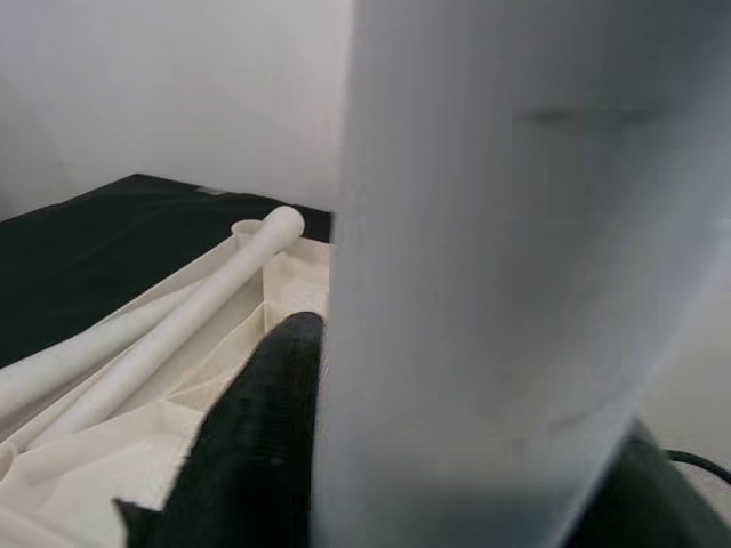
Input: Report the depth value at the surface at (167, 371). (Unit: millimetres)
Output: 385 mm
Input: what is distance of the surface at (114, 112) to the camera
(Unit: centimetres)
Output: 83.1 cm
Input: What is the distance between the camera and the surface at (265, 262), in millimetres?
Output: 518 mm
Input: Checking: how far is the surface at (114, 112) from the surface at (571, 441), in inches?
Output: 37.9 in
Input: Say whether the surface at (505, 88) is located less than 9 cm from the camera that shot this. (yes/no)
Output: yes
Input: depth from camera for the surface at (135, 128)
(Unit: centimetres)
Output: 83.9 cm
